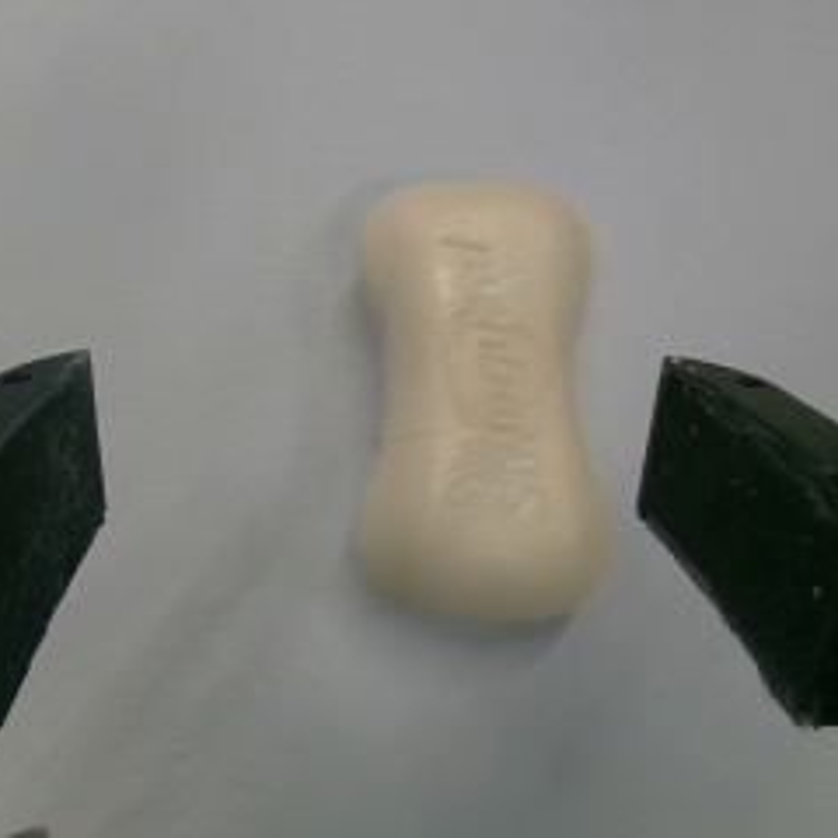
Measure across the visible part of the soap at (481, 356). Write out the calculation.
True span ~ 8.9 cm
Endpoints: (481, 183), (481, 619)
Apparent span = 619 - 183 = 436 px
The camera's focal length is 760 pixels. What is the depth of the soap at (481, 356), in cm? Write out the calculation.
Depth = focal length * true span / apparent span = 760 * 8.9 / 436 = 15.5 cm
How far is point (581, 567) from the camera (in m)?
0.14
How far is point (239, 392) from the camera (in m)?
0.18
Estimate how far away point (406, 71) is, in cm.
19.8
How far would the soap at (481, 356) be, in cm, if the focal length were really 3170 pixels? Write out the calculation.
Depth = focal length * true span / apparent span = 3170 * 8.9 / 436 = 64.7 cm
